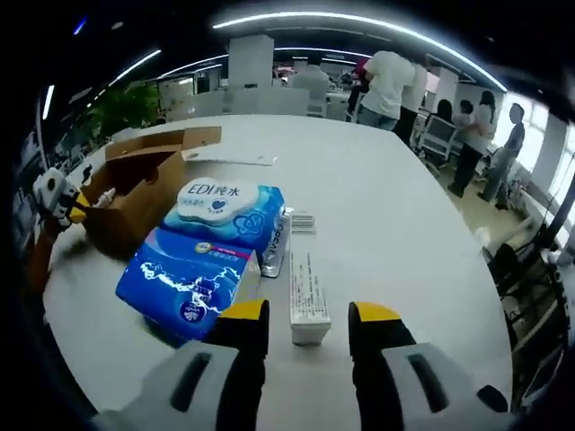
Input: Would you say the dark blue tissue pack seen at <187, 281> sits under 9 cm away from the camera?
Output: no
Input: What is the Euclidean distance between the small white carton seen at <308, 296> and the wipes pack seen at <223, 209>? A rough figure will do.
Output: 13 cm
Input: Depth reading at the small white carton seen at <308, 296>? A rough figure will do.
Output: 12 cm
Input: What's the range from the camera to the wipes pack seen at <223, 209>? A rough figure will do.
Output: 19 cm
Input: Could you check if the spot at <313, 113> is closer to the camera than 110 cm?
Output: no
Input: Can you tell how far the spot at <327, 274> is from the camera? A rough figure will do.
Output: 23 cm
